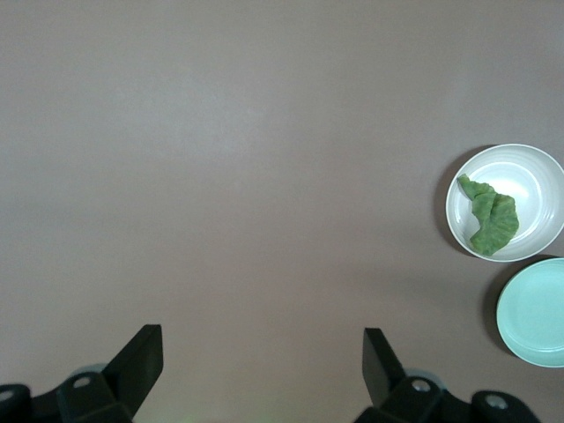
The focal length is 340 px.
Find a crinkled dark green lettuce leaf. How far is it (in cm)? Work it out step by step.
Location: (494, 211)
Opposite edges: (485, 184), (497, 249)
Apparent size = √((497 − 485)² + (249 − 184)²) = 66 px
True size ≈ 11.5 cm
Distance from the camera = focal length × true size / apparent size = 340 × 11.5 / 66 = 59.2 cm
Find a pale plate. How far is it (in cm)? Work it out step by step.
Location: (520, 171)
Opposite edges: (504, 144), (504, 261)
Apparent size = 261 − 144 = 117 px
True size ≈ 19.7 cm
Distance from the camera = focal length × true size / apparent size = 340 × 19.7 / 117 = 57.2 cm
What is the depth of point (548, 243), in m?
0.568
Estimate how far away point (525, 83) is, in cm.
55.9
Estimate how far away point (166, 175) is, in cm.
62.5
